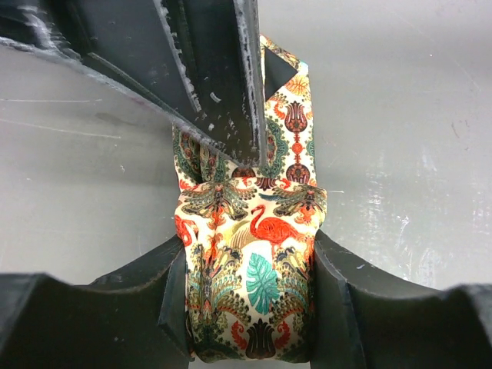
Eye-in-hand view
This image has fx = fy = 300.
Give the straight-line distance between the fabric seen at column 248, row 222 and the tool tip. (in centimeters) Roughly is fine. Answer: ~5 cm
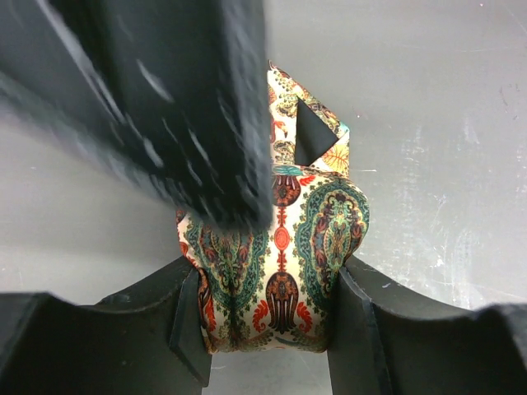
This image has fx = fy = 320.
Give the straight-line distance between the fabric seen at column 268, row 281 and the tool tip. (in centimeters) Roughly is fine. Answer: ~6 cm
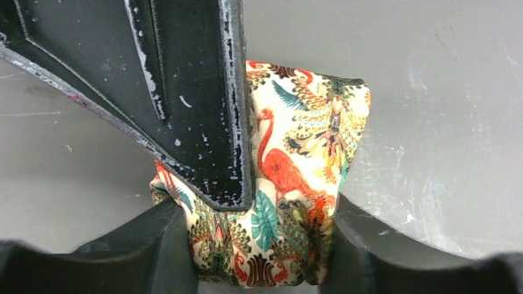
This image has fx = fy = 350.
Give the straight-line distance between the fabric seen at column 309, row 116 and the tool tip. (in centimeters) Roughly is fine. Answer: ~5 cm
